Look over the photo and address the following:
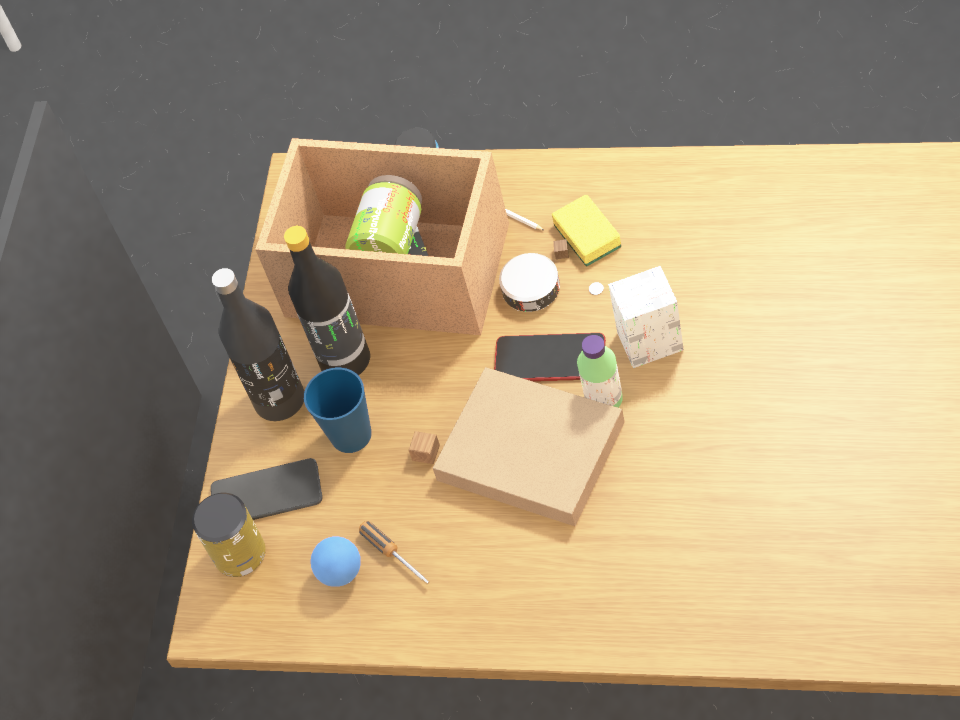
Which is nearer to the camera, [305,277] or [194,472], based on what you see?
[305,277]

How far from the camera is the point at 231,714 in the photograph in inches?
133.19

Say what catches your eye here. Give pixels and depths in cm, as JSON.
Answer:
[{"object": "bottle", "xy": [599, 372], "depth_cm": 263.4}, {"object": "block", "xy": [561, 249], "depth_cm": 285.8}]

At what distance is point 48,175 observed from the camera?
3.05 metres

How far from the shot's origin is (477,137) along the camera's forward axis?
13.118 ft

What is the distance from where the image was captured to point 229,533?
2.58 meters

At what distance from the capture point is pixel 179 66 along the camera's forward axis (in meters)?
4.24

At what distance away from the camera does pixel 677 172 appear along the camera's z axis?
2.92 meters

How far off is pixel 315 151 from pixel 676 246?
1.776 ft

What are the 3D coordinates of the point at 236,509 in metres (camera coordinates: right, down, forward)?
(-0.322, 0.198, 2.598)

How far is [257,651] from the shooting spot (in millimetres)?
2603

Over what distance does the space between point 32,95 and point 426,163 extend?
67.93 inches

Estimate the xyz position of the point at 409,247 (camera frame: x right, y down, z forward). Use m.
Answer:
(-0.100, -0.159, 2.782)

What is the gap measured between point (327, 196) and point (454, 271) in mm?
336

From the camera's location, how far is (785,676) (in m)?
2.46

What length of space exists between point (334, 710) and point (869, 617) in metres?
1.17

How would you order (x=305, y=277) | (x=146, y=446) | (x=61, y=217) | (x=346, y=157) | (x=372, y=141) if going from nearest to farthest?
(x=305, y=277) < (x=346, y=157) < (x=61, y=217) < (x=146, y=446) < (x=372, y=141)

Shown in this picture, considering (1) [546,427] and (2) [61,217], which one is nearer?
(1) [546,427]
